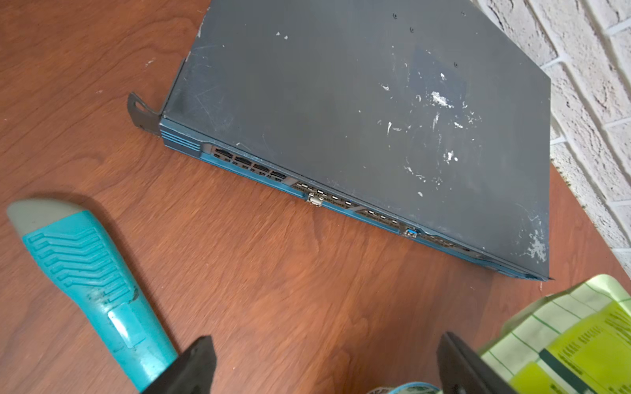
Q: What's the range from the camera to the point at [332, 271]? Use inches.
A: 9.7 inches
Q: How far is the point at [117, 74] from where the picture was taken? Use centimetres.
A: 19.9 centimetres
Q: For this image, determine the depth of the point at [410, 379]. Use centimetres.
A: 26.7 centimetres
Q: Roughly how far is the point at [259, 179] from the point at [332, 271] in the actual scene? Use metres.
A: 0.103 metres
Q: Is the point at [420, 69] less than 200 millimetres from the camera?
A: no
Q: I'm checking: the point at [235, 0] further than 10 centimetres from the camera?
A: yes
